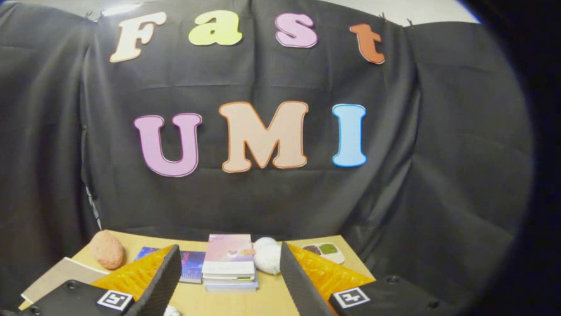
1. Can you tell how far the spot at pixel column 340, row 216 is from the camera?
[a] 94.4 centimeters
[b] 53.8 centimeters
a
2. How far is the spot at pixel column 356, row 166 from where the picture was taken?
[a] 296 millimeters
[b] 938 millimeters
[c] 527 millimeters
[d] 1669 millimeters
b
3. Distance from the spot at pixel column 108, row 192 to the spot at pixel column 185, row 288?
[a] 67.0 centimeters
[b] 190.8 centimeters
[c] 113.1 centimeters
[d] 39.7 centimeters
a
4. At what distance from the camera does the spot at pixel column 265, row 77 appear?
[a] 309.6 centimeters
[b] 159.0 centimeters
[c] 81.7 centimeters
c
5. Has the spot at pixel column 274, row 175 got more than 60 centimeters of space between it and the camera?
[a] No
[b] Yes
b
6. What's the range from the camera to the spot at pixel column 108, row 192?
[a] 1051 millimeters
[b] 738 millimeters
b
